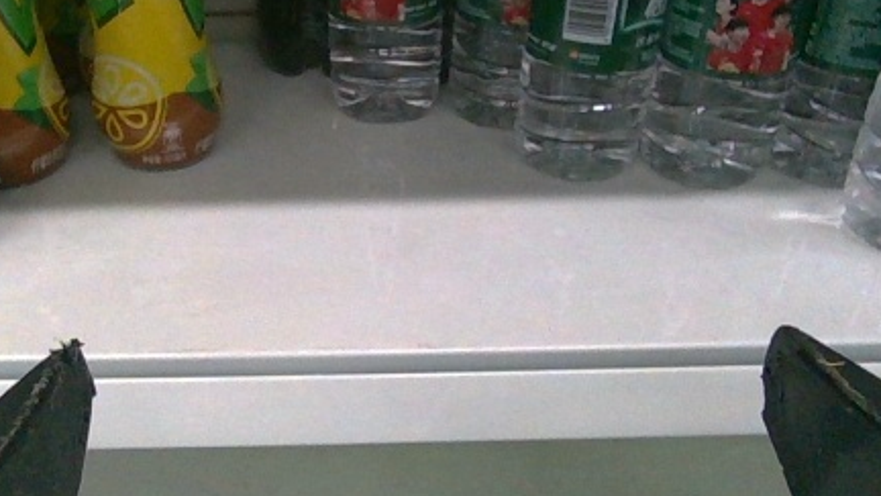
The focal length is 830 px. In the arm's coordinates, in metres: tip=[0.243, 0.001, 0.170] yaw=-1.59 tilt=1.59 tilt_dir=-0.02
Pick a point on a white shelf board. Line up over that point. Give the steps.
White shelf board: at (341, 280)
Going straight down, the gripper lands: below the picture
Error right in the picture ~ -0.013 m
Error up in the picture ~ 0.212 m
Picture right, in the arm's axes = (cos(yaw), sin(yaw)) = (cos(-1.59), sin(-1.59)) = (-0.019, -1.000)
Picture up, in the arm's axes = (-sin(yaw), cos(yaw)) = (1.000, -0.019)
Move = error right * picture right + error up * picture up = -0.013 * (-0.019, -1.000) + 0.212 * (1.000, -0.019) = (0.212, 0.009) m
Goal = tip + move = (0.243, 0.001) + (0.212, 0.009) = (0.455, 0.010) m
Length of the move = sqrt(0.212**2 + 0.009**2) = 0.212 m
Already lined up (within 0.02 m)? 0.212 >= 0.02, so no
